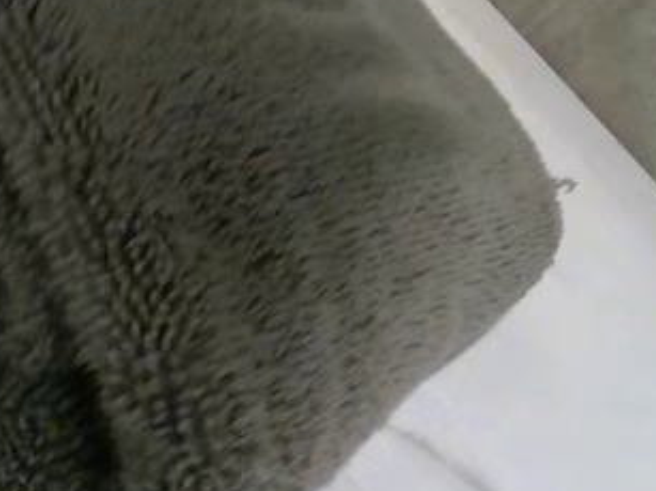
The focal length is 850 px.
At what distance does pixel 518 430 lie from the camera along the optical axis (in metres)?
0.250

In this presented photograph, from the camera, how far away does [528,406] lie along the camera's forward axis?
0.866 ft

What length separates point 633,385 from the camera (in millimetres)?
335

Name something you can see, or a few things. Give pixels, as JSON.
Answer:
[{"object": "towel", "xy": [199, 244]}]

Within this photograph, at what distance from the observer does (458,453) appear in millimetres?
221

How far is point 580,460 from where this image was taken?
0.264 m

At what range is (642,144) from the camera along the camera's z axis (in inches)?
26.45

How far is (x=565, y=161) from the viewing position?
0.506 meters
